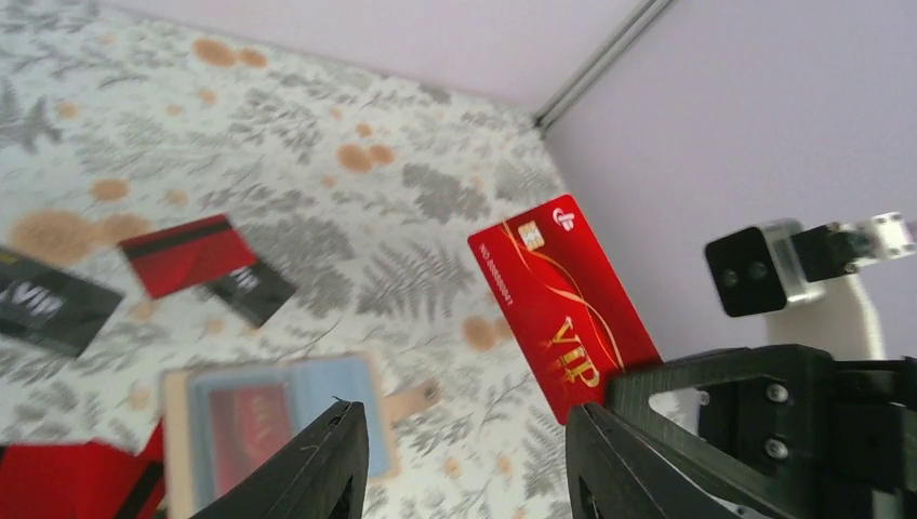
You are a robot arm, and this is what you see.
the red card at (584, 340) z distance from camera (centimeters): 19
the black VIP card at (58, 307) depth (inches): 12
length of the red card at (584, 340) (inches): 3
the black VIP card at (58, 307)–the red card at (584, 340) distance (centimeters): 34
